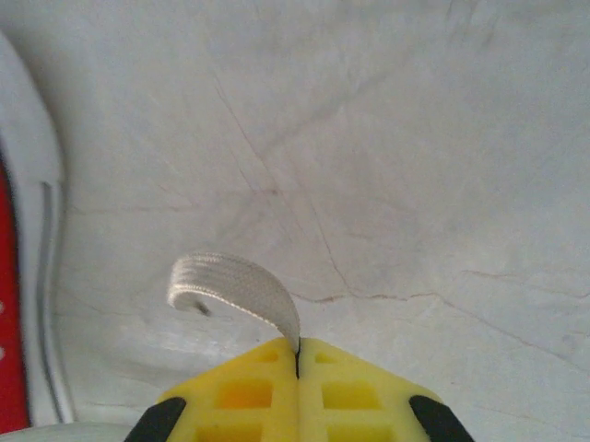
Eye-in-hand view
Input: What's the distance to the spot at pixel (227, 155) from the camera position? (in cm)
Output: 16.2 centimeters.
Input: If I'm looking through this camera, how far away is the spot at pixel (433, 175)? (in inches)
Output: 6.0 inches.
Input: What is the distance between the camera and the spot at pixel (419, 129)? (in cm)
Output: 15.1 centimeters.
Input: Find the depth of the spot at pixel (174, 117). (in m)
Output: 0.163 meters.
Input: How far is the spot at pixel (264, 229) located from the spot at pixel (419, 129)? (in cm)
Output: 7.9 centimeters.
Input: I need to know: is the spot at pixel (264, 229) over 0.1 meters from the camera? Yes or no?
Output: Yes.
